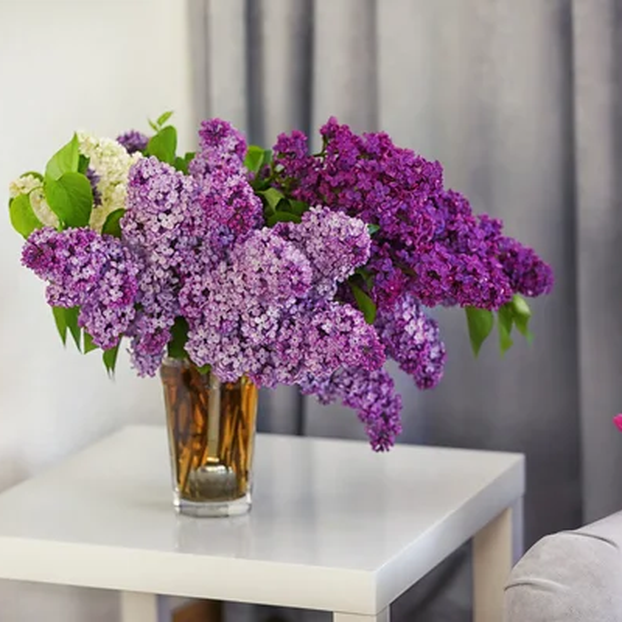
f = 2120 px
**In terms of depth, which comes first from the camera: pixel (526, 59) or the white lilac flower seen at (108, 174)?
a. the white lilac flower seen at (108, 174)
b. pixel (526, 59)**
a

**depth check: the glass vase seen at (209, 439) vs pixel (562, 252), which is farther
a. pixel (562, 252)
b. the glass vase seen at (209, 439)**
a

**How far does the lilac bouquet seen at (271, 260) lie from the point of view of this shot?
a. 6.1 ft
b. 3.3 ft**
a

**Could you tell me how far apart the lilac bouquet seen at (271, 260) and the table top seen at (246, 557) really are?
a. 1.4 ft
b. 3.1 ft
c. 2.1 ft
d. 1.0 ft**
d

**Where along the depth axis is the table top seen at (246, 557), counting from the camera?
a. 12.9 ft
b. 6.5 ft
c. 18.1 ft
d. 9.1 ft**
b

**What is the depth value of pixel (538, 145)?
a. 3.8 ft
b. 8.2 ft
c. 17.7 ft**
b

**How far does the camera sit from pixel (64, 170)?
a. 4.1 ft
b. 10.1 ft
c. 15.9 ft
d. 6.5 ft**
d

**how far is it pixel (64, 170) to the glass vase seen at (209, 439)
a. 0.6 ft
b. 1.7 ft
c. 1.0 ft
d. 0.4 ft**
c

